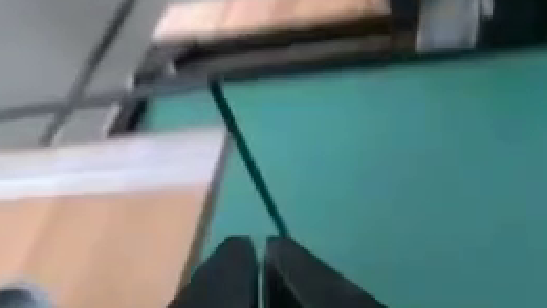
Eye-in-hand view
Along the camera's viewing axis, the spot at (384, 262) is 18.7 inches out.
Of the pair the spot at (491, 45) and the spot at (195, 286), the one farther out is the spot at (491, 45).
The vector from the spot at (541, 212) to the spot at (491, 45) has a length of 7.0 inches.
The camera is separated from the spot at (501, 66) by 22.5 inches.
